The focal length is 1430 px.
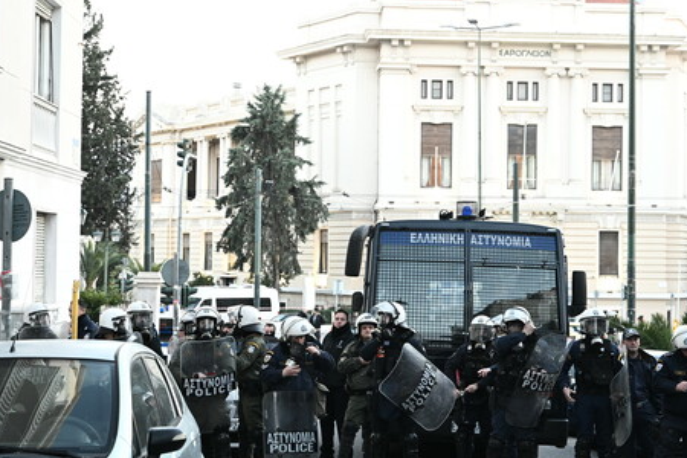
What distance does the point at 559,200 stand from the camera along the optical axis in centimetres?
7435

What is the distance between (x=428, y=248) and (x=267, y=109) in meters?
52.3

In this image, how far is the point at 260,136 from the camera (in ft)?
227

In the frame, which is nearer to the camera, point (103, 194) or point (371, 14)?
point (103, 194)

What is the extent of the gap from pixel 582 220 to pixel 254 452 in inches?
2363

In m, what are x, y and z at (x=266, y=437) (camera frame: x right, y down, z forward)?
(-0.74, 2.00, 13.78)

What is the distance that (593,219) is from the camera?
244 feet

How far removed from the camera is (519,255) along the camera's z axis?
1698 cm

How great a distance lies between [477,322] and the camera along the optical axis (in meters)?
15.5

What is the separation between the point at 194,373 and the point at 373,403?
1.91 meters

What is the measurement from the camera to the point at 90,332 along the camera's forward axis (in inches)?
683

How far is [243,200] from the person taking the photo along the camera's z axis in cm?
6895

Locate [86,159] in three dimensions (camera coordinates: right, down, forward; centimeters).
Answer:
(-773, -209, 4307)

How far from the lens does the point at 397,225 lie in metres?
17.0

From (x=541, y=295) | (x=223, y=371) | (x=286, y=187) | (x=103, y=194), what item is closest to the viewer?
(x=223, y=371)

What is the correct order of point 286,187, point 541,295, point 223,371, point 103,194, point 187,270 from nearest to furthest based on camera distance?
point 223,371, point 541,295, point 187,270, point 103,194, point 286,187

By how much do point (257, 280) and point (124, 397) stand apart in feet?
133

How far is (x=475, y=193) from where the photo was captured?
7417cm

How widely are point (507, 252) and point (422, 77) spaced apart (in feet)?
191

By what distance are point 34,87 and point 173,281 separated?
981cm

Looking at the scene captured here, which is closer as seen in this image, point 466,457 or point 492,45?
point 466,457

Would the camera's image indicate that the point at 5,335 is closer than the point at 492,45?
Yes

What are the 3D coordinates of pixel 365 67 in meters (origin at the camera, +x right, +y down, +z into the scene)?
(1.16, -8.41, 74.79)
